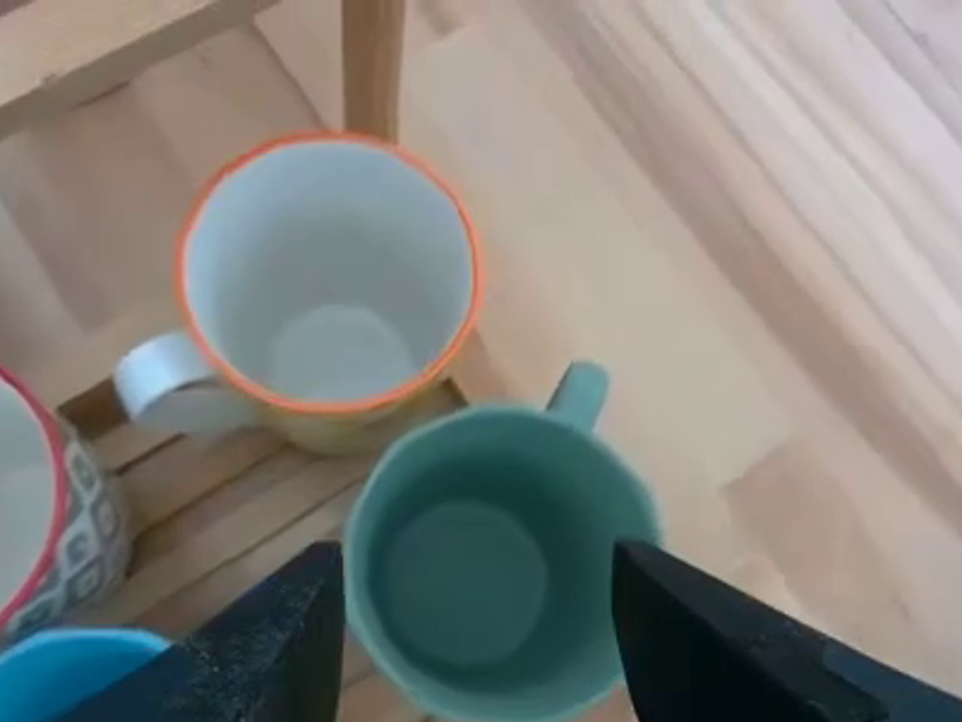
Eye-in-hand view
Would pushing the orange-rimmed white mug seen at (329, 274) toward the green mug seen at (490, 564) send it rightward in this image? yes
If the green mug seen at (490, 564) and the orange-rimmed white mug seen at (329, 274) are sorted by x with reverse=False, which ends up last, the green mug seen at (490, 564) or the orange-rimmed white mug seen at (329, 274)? the green mug
